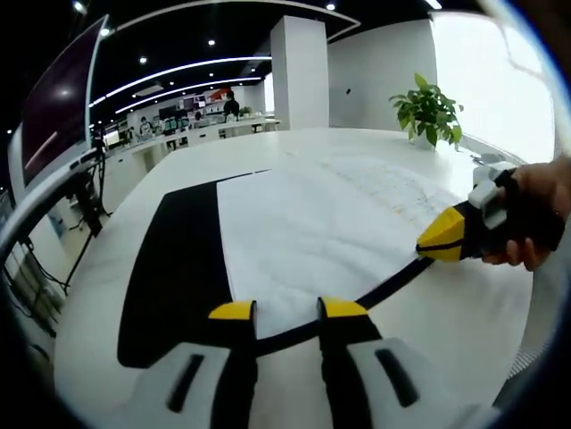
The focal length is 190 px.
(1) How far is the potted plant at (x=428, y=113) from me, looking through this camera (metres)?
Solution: I'd estimate 0.581 m.
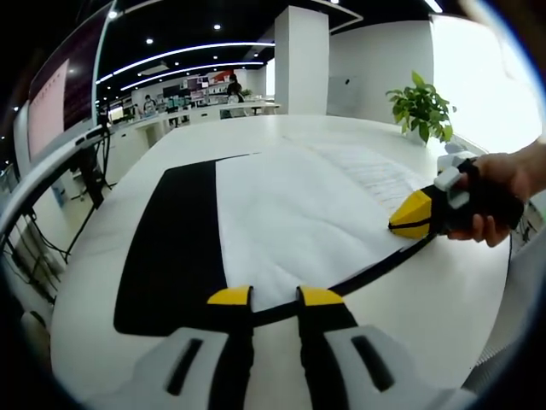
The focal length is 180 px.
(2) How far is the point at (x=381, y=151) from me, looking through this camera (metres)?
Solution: I'd estimate 0.423 m.
